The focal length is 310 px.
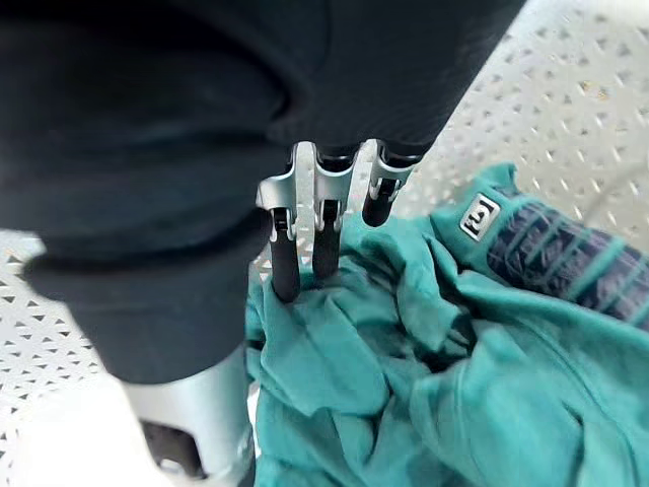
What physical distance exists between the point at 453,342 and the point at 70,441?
0.218m

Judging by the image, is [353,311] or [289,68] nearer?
[289,68]

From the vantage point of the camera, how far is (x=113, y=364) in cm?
6.3

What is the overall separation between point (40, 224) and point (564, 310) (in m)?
0.162

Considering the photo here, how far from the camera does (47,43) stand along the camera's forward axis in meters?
0.033

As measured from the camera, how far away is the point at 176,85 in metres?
0.040

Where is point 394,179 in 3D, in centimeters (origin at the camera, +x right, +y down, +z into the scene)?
(3.0, -3.0, 11.7)

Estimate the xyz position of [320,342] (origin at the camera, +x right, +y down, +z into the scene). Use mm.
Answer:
(2, 40, 146)

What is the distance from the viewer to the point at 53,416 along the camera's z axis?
0.185 meters

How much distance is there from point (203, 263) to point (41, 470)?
0.687 feet

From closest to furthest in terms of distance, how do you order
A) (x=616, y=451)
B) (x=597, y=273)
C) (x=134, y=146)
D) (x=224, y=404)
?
1. (x=134, y=146)
2. (x=224, y=404)
3. (x=616, y=451)
4. (x=597, y=273)

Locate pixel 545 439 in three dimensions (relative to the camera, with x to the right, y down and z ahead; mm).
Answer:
(76, 61, 102)

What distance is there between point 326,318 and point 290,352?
0.023 meters

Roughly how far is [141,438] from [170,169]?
19.3cm

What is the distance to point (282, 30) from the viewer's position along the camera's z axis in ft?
0.144

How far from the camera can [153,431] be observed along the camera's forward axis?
72mm

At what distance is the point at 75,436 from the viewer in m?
0.178

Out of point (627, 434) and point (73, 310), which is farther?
point (627, 434)

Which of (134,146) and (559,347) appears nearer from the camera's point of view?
(134,146)

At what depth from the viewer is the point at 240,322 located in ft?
0.232

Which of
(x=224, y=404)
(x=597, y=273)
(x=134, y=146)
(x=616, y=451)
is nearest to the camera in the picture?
(x=134, y=146)

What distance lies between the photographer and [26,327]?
15.6cm

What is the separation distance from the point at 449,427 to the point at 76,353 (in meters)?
0.203
